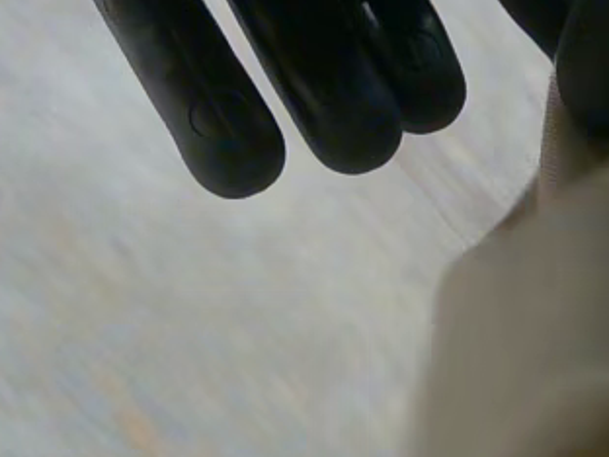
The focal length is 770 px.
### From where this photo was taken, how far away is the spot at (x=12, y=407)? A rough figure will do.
about 74cm

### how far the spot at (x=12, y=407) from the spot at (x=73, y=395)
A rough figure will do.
about 5cm

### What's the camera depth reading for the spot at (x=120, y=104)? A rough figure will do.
about 81cm

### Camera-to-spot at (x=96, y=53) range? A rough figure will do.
about 83cm

